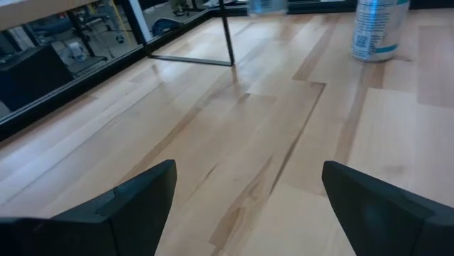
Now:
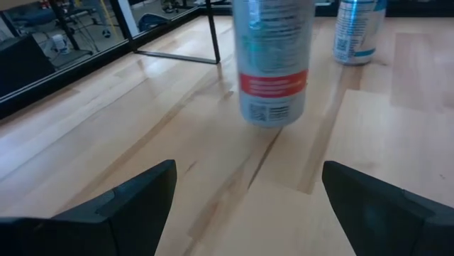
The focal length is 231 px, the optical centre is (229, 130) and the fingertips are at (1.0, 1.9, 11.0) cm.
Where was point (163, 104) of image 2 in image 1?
[179, 108]
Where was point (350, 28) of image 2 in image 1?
[371, 23]
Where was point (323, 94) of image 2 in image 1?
[343, 93]
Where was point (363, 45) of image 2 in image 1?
[385, 41]
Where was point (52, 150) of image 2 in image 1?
[72, 157]
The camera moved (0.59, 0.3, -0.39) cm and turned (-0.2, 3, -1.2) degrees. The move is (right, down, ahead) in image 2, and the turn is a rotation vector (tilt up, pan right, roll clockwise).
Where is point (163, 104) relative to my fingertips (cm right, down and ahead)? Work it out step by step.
In image 1: (179, 108)
Lens distortion: small
With the camera's turn undone = (179, 108) rotated by (0.2, -3, 1.2) degrees = (167, 106)
Shift in x = 167 - 163 = 4 px, too small to triangulate
Depth by eye ~ 29.3 cm
Right of the camera = (x - centre x) * depth / focal length = (163 - 229) * 29.3 / 231 = -8.4 cm
Down from the camera = (y - centre y) * depth / focal length = (104 - 130) * 29.3 / 231 = -3.3 cm
Offset = (right, down, depth) - fingertips = (-8.4, -3.3, 29.3) - (1.0, 1.9, 11.0) = (-9.4, -5.2, 18.3) cm
Is that point where the fingertips would close? no
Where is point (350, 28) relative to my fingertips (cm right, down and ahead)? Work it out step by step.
In image 1: (371, 23)
Lens distortion: small
With the camera's turn undone = (371, 23) rotated by (0.2, -3, 1.2) degrees = (357, 28)
Shift in x = 357 - 350 = 7 px, too small to triangulate
Depth by eye ~ 27.7 cm
Right of the camera ~ 14.8 cm
Down from the camera ~ -12.4 cm
Offset = (right, down, depth) - fingertips = (14.8, -12.4, 27.7) - (1.0, 1.9, 11.0) = (13.8, -14.3, 16.7) cm
Is that point where the fingertips would close? no
